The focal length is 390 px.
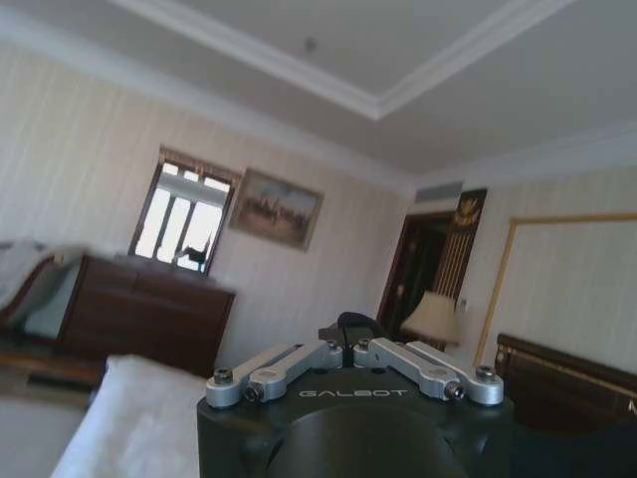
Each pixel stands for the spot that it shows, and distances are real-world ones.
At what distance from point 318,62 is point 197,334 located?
2.21m

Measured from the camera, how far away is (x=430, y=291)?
358.2cm

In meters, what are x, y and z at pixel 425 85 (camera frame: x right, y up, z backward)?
(0.646, 0.961, -2.378)

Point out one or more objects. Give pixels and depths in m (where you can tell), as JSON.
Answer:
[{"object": "dresser", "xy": [139, 308], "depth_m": 2.952}, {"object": "lamp", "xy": [431, 316], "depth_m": 2.755}, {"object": "painting", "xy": [276, 207], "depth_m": 3.736}, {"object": "shirt", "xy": [356, 320]}]

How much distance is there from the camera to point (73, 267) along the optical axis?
9.946 ft

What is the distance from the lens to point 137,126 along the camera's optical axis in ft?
10.99

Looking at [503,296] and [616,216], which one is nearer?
[616,216]

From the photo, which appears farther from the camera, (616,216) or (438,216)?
(438,216)

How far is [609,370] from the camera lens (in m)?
1.81

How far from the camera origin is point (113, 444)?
1.06 metres

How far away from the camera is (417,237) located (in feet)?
13.19

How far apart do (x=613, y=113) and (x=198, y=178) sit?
2992 mm

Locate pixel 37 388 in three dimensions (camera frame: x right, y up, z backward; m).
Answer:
(-1.786, -0.924, -2.469)

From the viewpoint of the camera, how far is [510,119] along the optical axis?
2.45 m

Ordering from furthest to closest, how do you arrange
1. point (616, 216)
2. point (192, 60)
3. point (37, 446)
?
1. point (192, 60)
2. point (616, 216)
3. point (37, 446)

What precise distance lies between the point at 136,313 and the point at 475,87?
2.76 m

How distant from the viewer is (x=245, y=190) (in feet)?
11.94

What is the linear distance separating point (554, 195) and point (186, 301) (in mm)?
2707
